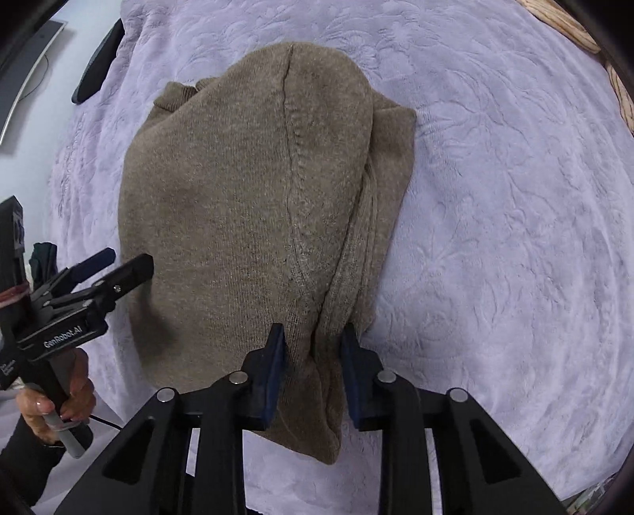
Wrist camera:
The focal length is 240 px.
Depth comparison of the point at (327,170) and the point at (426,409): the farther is the point at (327,170).
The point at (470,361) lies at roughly one hundred twenty-three millimetres from the camera.
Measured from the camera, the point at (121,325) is two hundred eighteen millimetres away.
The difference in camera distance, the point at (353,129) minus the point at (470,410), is forty-six millimetres.
